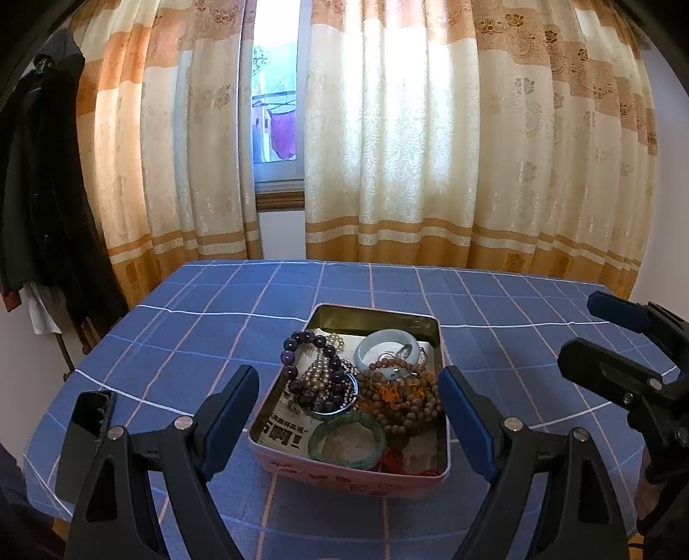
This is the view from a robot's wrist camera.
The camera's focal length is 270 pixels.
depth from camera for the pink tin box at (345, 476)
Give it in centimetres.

About 15.1 centimetres

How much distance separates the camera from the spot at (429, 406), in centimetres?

About 20.8 centimetres

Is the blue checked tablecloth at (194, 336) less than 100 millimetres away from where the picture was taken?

No

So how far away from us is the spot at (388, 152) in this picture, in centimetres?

About 68.2 centimetres

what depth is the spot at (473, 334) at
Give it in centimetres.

About 34.3 centimetres

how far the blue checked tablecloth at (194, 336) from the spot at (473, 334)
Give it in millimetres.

About 395 millimetres

